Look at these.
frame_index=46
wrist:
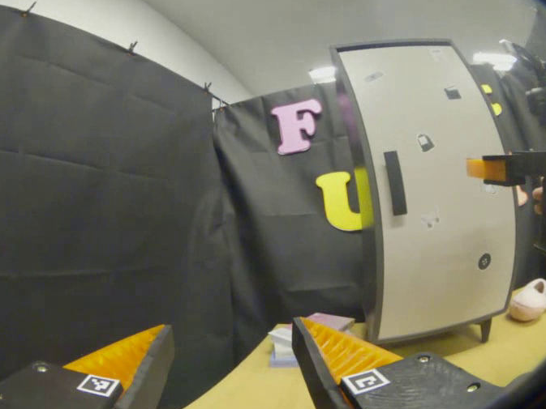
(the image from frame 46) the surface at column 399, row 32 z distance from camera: 2.1 m
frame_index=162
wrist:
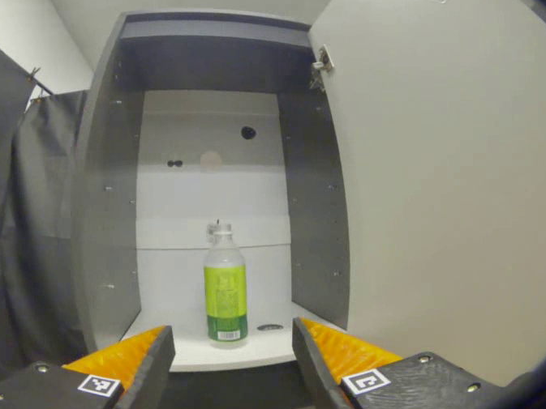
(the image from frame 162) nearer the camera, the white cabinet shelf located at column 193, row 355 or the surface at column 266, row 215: the white cabinet shelf located at column 193, row 355
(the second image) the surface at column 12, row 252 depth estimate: 0.6 m
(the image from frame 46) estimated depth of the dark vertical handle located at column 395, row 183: 0.5 m
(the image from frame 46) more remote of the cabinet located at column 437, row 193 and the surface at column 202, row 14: the surface at column 202, row 14
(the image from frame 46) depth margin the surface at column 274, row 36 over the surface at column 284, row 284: 1.1 m
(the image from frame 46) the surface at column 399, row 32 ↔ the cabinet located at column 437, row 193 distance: 2.9 m
